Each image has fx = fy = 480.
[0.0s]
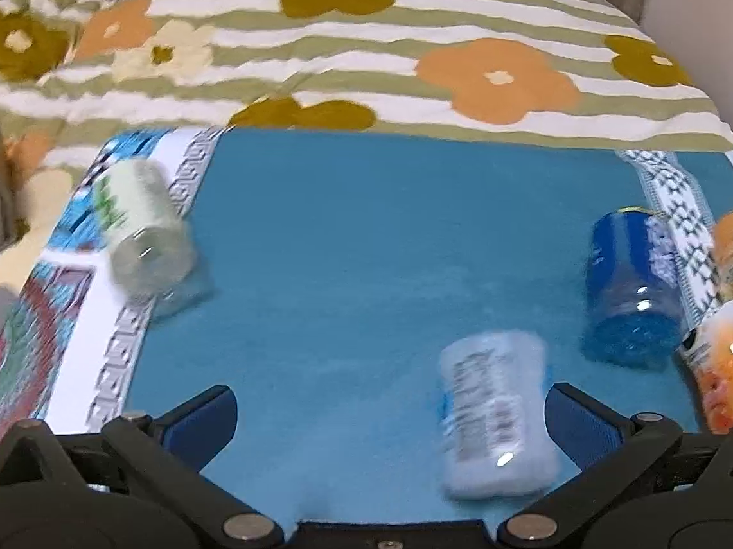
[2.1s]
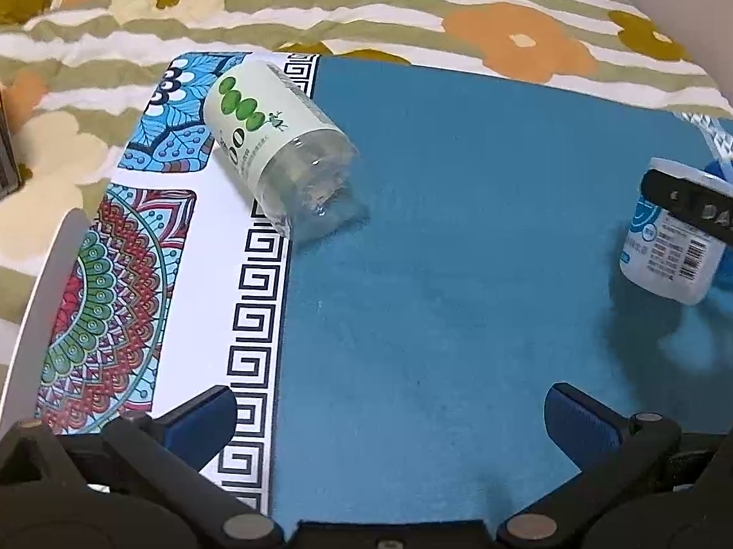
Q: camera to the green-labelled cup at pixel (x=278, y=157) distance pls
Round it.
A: 24 centimeters
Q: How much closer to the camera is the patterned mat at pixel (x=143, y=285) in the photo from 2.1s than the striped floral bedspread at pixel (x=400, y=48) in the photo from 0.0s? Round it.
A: 58 centimeters
